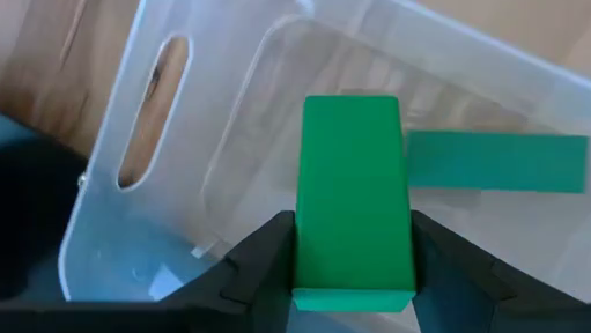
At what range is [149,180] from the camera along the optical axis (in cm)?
20.0

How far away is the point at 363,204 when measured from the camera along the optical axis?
9.7 centimetres

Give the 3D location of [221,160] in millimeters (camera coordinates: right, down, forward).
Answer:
(-37, -3, 192)

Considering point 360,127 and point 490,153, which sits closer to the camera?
point 360,127

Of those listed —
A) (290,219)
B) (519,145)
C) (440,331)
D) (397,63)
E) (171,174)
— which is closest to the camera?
(440,331)

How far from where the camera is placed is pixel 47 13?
0.19 metres

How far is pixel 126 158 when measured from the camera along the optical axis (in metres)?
0.20

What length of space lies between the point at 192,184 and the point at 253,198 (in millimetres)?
33

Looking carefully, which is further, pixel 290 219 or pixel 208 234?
pixel 208 234

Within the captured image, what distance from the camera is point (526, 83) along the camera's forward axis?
0.16 meters

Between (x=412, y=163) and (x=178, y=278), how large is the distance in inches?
4.75

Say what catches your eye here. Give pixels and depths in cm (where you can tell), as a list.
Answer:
- green block (352, 201): 9.7 cm
- clear tray (177, 198)

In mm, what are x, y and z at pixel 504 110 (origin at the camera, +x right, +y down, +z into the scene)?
(96, -26, 165)

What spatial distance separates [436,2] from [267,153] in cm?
10.4

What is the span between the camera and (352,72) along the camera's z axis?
17.4 cm

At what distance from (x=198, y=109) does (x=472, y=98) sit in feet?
0.43

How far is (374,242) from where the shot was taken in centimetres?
9.2

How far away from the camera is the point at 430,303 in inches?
3.20
